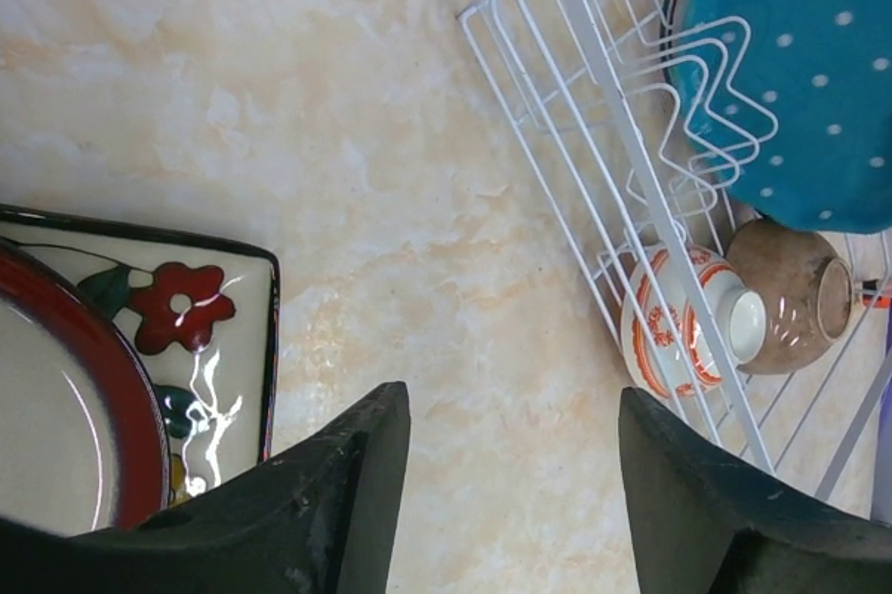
**Question:** in the picture, is the blue white-dotted plate at (876,46) down or up relative to the brown bowl at (784,261)?
**Answer:** up

**Question:** Right or left — which way should the gripper go to back away from the brown bowl at (784,261)?
**Answer:** left

**Question:** Answer right or left: where is the brown bowl at (784,261) relative to the red-rimmed round plate at (17,425) in the photo?
**Answer:** right

**Question:** To line up with the blue white-dotted plate at (876,46), does the gripper go right or left?
**Answer:** right

